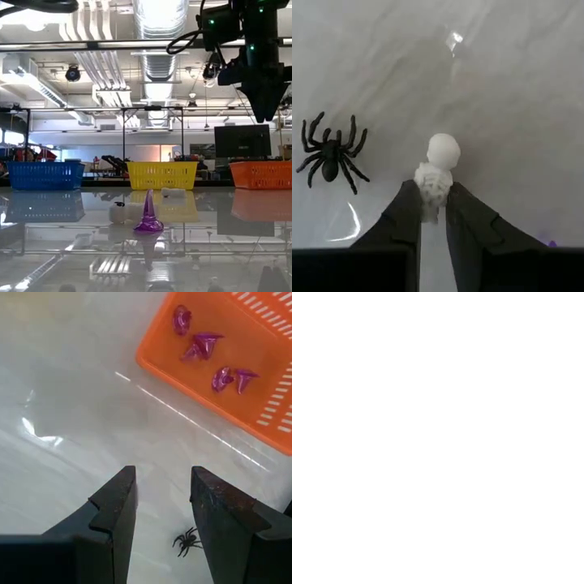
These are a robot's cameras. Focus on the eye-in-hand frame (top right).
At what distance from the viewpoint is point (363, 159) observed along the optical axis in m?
0.10

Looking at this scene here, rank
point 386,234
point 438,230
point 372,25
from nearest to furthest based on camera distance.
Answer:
point 386,234
point 372,25
point 438,230

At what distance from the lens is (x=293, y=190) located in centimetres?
10.2

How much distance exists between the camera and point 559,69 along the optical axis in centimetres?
10.3

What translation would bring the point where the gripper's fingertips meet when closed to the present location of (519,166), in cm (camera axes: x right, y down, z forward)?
(3.5, -1.2, 0.2)

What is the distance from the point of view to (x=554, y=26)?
3.87 inches

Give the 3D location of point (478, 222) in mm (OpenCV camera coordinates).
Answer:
(11, 21, 73)

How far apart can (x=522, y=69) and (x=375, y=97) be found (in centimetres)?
5.5

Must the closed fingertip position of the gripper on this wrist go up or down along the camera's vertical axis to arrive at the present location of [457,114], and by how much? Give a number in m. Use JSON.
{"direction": "up", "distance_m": 0.032}

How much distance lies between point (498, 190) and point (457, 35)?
0.06m

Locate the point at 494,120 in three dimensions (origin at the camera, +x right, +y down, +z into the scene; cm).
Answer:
(2.2, -1.0, 10.5)

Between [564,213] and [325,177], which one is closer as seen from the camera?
[325,177]

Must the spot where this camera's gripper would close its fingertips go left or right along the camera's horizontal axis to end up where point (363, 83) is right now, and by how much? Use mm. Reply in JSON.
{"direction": "left", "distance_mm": 25}

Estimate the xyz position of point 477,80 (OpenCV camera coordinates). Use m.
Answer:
(0.015, -0.024, 0.100)

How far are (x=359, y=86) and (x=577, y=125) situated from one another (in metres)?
0.09

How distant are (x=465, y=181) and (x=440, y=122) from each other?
0.03 m

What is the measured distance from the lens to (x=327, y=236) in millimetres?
110

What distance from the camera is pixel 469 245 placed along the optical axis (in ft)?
0.24

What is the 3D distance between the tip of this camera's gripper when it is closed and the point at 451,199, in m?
0.02

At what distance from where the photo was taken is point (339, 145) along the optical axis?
3.85 inches

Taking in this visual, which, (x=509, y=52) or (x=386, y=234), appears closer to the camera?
(x=386, y=234)

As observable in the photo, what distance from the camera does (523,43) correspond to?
0.10 m

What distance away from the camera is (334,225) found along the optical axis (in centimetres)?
10.9

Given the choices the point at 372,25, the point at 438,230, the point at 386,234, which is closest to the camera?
the point at 386,234

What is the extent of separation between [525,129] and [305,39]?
0.09 metres

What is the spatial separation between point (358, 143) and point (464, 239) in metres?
0.05

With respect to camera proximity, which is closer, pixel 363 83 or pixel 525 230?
pixel 363 83
